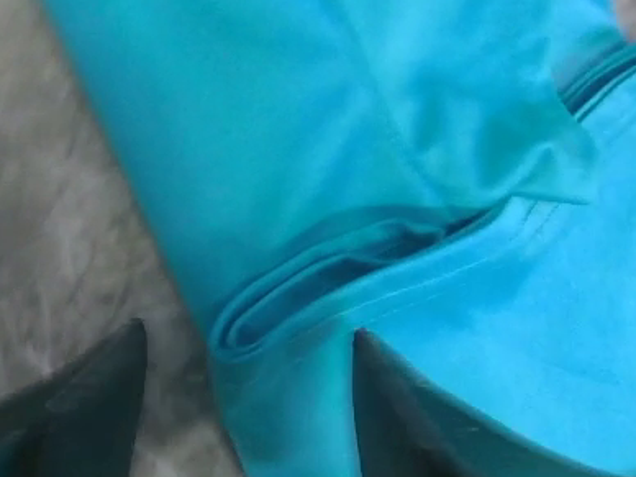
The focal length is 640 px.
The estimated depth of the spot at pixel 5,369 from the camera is 14cm.
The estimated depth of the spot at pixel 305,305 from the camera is 17cm.
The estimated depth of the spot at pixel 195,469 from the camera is 17cm.
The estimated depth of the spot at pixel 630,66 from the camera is 27cm.
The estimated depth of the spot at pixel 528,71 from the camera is 22cm.
